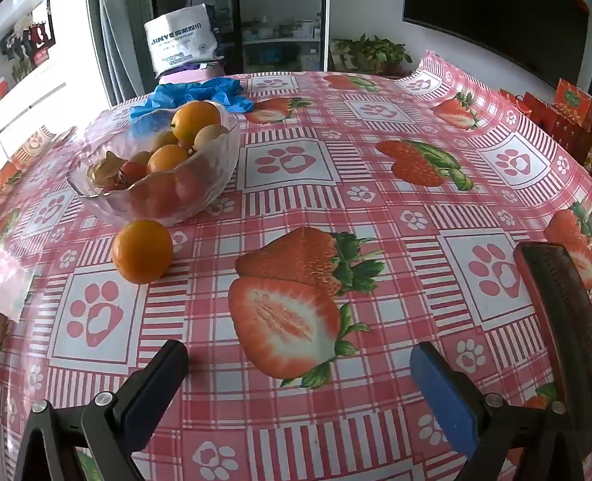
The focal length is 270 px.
Seen from the camera, the spot at pixel (229,332) lies at a depth of 0.142 m.
The Euclidean distance from the spot at pixel (185,306) to the spot at pixel (278,39) measures 1.581 m.
Weighing the spot at pixel (252,93) against the spot at pixel (185,306) for camera distance, the nearer is the spot at pixel (185,306).
The photo places the spot at pixel (322,235) at a depth of 0.189 m.
